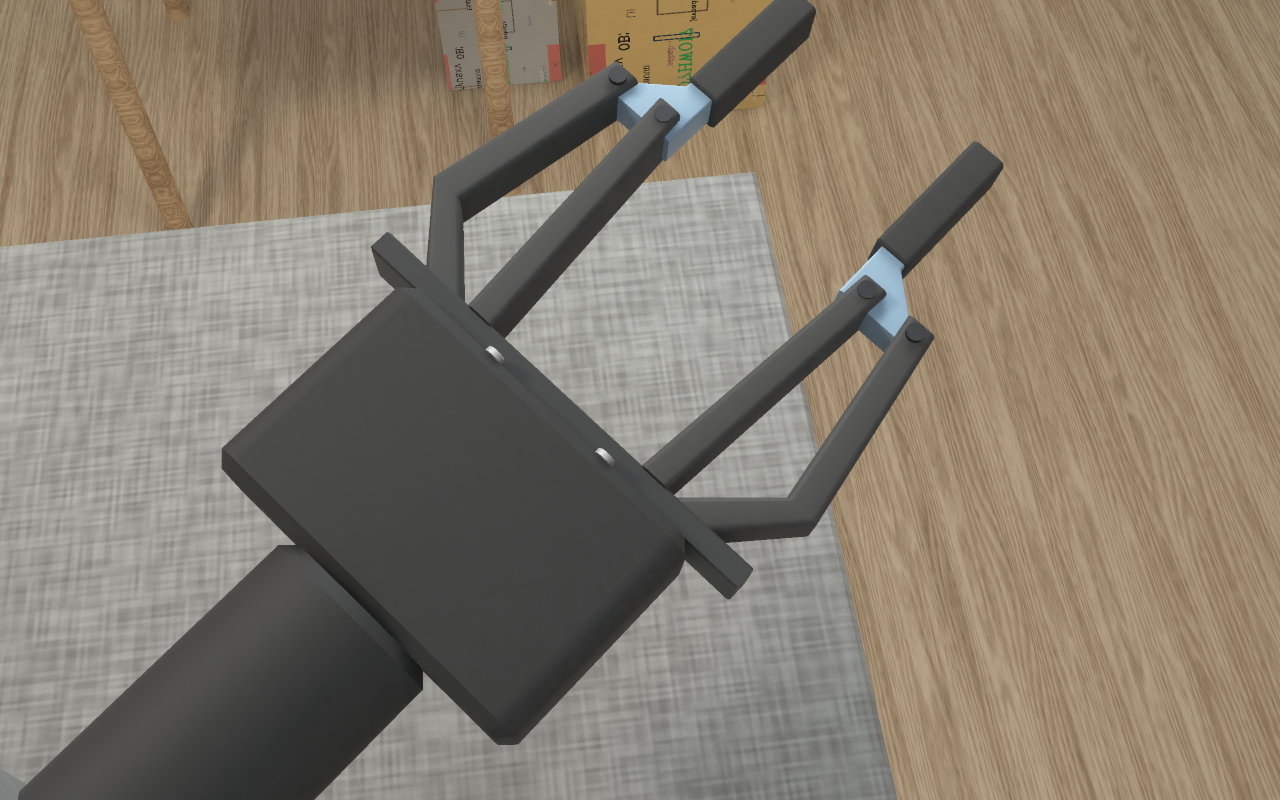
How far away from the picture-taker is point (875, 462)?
1506mm

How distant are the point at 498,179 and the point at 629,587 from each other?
0.105 meters

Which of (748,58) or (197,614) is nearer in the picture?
(748,58)

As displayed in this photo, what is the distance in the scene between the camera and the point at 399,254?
33.5 centimetres

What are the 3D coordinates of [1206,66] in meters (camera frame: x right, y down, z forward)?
(0.710, -0.418, 1.818)

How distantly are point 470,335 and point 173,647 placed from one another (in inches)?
3.65

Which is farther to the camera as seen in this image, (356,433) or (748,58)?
(748,58)

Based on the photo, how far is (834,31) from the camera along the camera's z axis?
1.856m

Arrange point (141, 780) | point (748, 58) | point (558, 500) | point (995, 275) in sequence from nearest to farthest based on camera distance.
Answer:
point (141, 780) < point (558, 500) < point (748, 58) < point (995, 275)

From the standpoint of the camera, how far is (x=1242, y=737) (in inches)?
52.82

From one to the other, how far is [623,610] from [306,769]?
73 millimetres

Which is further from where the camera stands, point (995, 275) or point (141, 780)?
point (995, 275)

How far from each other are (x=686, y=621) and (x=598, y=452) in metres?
0.130

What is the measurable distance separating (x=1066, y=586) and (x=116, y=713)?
1254 mm

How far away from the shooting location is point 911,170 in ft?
5.662

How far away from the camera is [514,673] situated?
301mm

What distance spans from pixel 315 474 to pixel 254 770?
0.204 feet

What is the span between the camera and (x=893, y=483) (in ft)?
4.894

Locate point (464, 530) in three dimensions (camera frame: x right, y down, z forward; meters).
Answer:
(-0.037, 0.028, 0.309)

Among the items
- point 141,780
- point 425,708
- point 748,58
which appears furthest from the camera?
point 425,708

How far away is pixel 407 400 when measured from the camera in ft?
1.040

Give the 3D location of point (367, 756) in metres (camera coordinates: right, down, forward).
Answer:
(-0.077, 0.101, 0.411)

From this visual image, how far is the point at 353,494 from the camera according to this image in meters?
0.310
